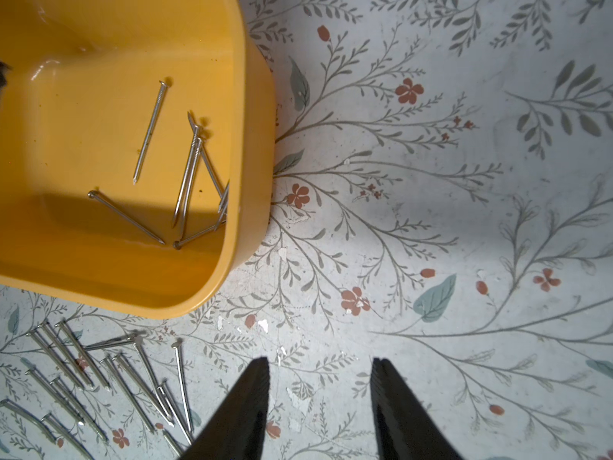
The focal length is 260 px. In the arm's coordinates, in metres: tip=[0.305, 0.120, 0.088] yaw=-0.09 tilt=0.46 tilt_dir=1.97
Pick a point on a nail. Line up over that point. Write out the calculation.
Nail: pixel (163, 85)
Spot straight below the gripper: (352, 298)
Error right in the image ≈ -0.137 m
Error up in the image ≈ 0.139 m
Image right, in the arm's axes = (cos(yaw), sin(yaw)) = (cos(-0.09), sin(-0.09)) = (0.996, -0.090)
Image up, in the arm's axes = (-sin(yaw), cos(yaw)) = (0.090, 0.996)
Move = error right × image right + error up × image up = -0.137 × (0.996, -0.090) + 0.139 × (0.090, 0.996) = (-0.124, 0.151) m
Target = tip + move = (0.305, 0.120) + (-0.124, 0.151) = (0.181, 0.271) m
Distance to move = √((-0.124)² + 0.151²) = 0.195 m
Lined up already (within 0.02 m)? 0.195 ≥ 0.02, so no
